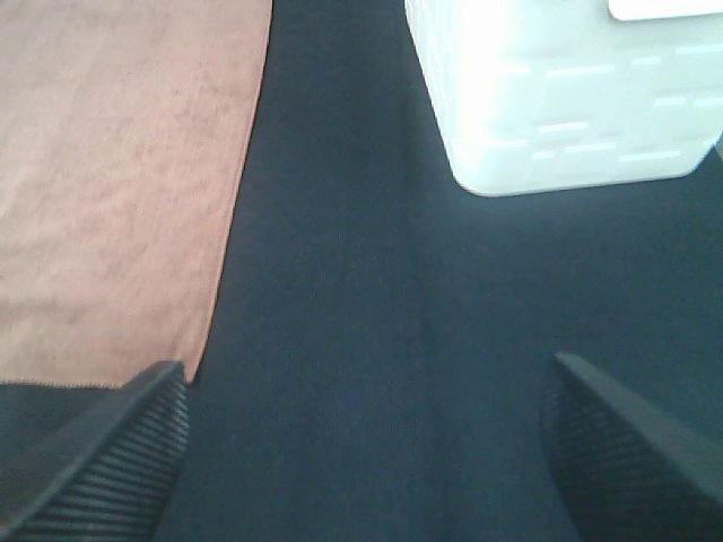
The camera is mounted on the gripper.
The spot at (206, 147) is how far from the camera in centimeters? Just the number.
49.5

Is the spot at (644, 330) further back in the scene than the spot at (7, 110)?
No

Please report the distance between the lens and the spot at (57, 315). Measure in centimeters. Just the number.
40.1

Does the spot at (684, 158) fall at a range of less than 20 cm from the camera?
No

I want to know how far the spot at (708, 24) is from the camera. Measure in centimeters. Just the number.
35.2

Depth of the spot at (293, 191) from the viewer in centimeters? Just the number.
46.7

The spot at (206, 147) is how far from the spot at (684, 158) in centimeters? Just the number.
39.6

